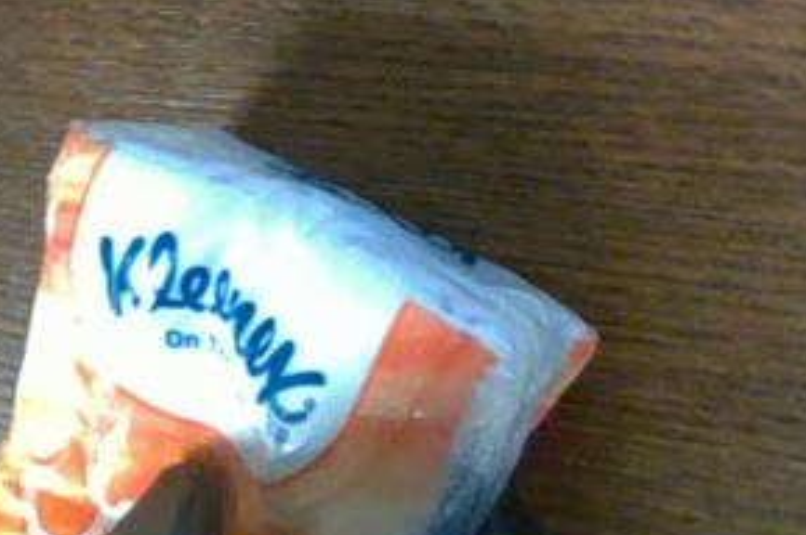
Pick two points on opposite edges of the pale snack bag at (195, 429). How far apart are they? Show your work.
Real size: about 5.0 cm
Edge pixels: (18, 391), (498, 495)
Size in the image = sqrt((498 - 18)^2 + (495 - 391)^2) = 491 px
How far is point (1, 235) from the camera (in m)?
0.128
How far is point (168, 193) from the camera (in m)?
0.085
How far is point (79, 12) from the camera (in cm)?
12.1
